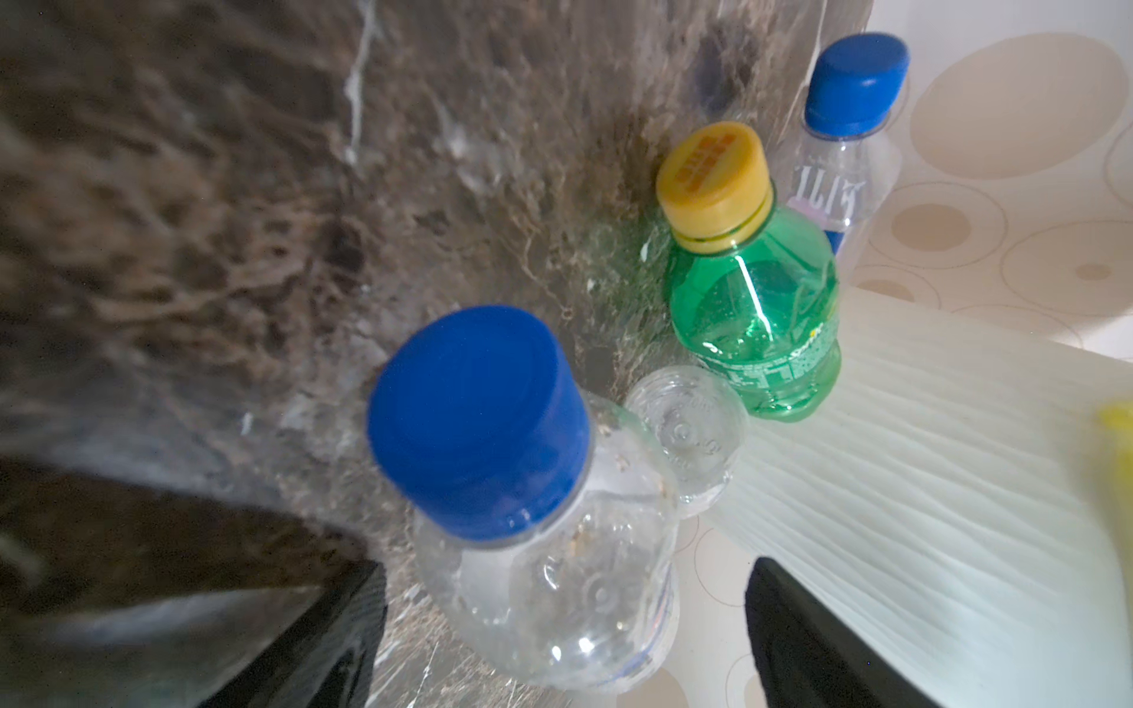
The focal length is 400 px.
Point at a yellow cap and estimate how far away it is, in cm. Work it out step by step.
Pixel: (714, 180)
Opposite edges: (694, 133), (740, 242)
Apparent size = √((740 - 694)² + (242 - 133)²) = 118 px
Actual size ≈ 3.4 cm
Depth = focal length · actual size / apparent size = 400 · 3.4 / 118 = 11.5 cm
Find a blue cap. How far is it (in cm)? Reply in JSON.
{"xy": [863, 65], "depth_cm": 14.5}
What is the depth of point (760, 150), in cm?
10.9
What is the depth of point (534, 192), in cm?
8.7
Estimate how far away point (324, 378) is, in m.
0.067
